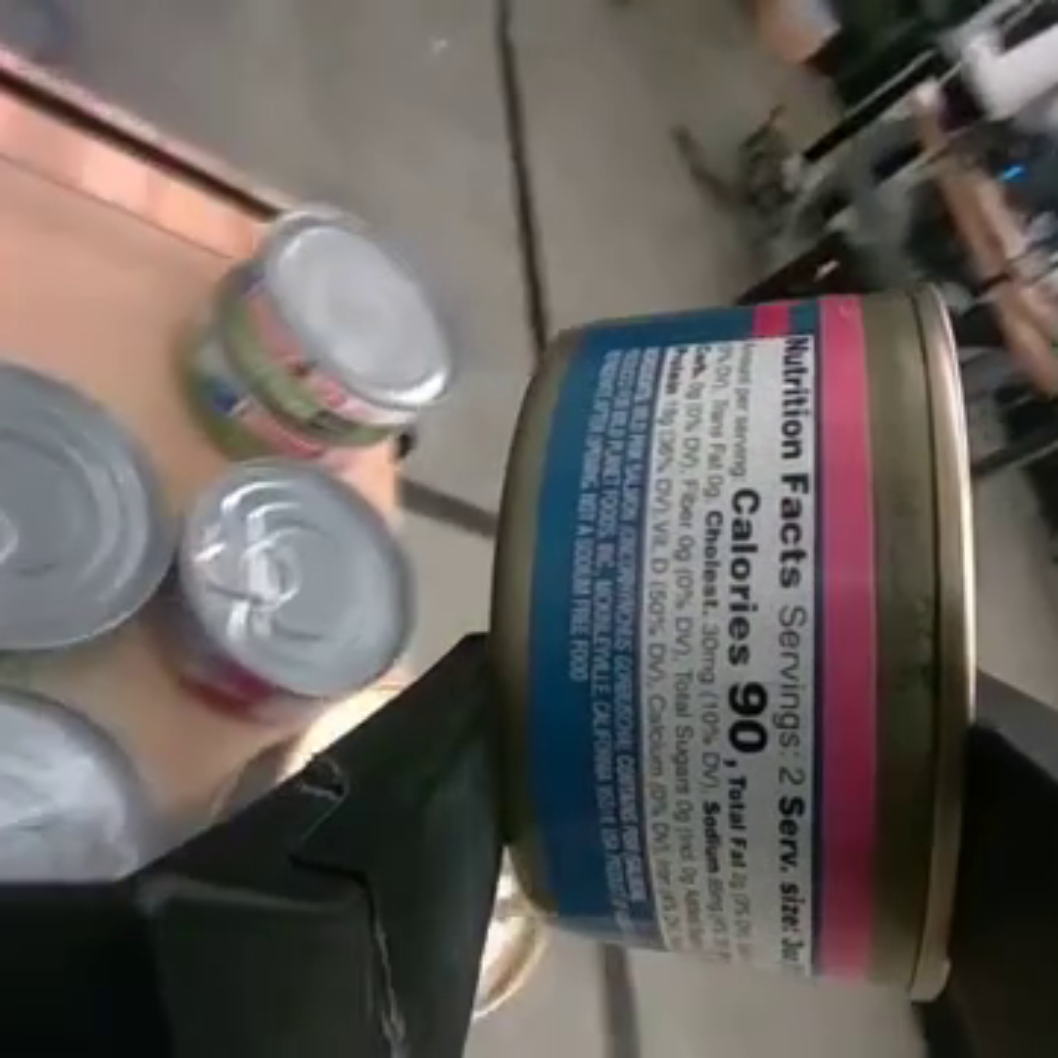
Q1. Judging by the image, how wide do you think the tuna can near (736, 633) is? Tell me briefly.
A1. It measures about 44 mm.

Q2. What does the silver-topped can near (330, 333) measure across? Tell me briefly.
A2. About 75 mm across.

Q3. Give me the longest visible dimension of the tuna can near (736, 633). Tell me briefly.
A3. It's 68 mm long.

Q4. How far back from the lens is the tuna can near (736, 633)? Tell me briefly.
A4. It's roughly 85 mm from the lens.

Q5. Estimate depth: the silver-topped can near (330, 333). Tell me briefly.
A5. 325 mm.

